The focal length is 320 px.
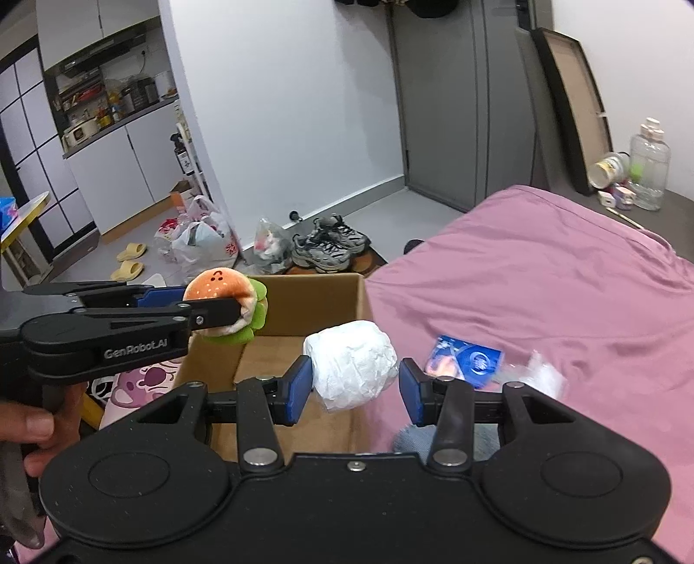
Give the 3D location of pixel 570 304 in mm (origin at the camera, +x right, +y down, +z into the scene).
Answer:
(272, 23, 348)

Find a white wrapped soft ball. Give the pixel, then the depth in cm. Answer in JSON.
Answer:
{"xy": [351, 365], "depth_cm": 14.2}

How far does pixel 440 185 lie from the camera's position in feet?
4.941

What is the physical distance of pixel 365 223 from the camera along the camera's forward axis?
1.482 m

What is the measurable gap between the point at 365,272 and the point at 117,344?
3.642 ft

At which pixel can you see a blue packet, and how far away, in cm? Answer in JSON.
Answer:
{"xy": [466, 360], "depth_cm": 31.0}

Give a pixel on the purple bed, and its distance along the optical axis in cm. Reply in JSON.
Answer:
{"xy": [564, 282], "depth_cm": 37.5}

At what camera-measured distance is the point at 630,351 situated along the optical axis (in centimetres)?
27.2

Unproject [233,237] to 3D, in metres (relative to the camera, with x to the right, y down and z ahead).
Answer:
(-0.524, -0.206, 1.298)

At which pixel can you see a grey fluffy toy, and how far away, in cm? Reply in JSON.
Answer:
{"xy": [412, 436], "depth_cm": 26.9}

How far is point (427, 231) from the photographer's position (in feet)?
4.477

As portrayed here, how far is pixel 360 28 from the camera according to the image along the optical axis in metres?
1.084

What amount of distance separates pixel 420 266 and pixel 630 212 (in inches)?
22.56

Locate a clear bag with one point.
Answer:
(542, 378)

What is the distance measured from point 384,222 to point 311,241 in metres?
0.425

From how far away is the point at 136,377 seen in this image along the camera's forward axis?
0.800 m

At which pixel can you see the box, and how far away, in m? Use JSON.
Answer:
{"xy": [312, 304], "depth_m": 0.337}

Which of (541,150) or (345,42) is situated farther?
(345,42)

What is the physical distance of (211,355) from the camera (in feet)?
0.972

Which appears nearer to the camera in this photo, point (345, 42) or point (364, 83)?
point (345, 42)

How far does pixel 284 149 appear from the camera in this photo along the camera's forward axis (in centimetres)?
121.5

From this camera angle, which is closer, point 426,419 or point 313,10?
point 426,419

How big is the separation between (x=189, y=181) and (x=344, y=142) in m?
0.843
